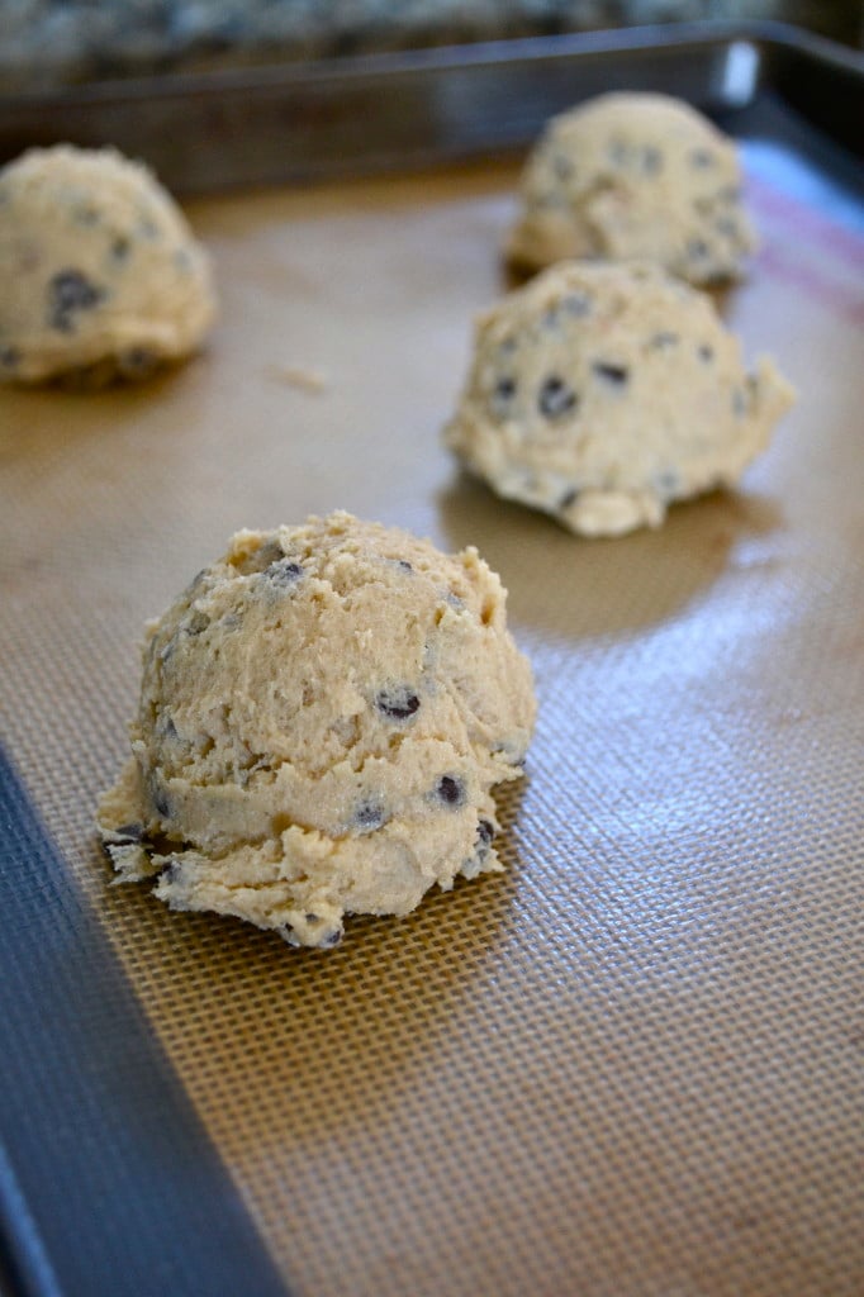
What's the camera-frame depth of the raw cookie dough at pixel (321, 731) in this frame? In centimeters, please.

24.1 cm

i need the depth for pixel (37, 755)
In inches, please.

10.6 in

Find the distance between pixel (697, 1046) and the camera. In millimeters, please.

232 mm

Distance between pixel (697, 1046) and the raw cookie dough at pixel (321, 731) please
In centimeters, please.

5.3 cm

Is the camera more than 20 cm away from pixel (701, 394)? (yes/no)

yes

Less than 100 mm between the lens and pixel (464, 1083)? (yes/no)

no

